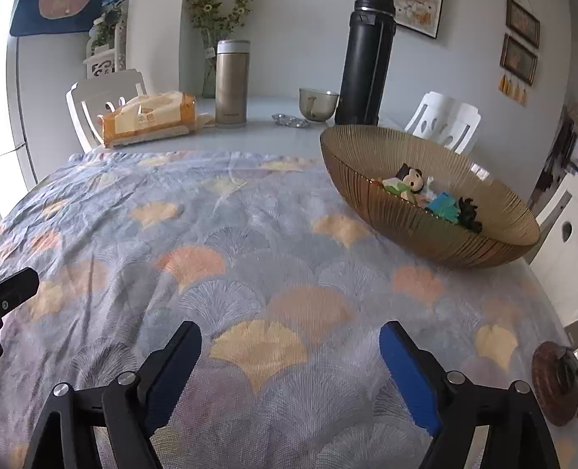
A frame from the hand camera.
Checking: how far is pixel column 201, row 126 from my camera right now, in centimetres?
approx. 50.2 centimetres
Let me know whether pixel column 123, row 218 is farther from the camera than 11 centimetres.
yes
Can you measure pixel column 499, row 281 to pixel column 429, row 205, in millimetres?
approx. 120 millimetres
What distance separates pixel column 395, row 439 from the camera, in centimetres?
approx. 9.9 centimetres
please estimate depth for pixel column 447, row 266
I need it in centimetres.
approx. 21.9 centimetres
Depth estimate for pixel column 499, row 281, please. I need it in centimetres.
approx. 20.9 centimetres
